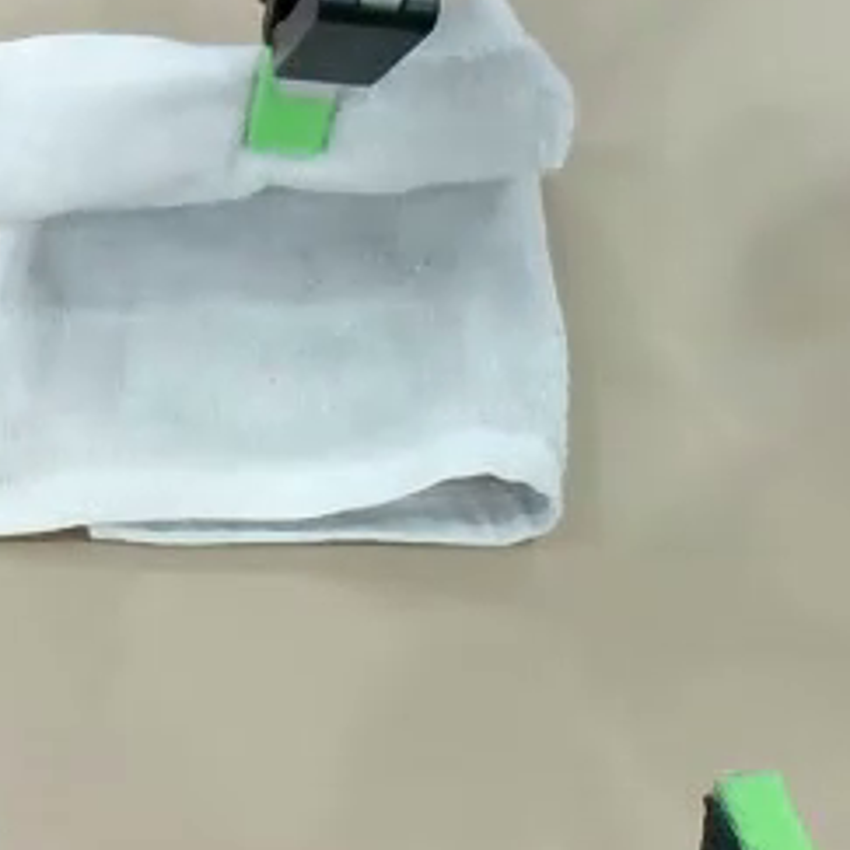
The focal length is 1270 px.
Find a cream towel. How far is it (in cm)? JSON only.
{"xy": [264, 330], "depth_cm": 42.8}
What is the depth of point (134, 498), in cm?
38.6
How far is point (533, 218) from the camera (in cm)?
45.5
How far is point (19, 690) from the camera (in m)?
0.35
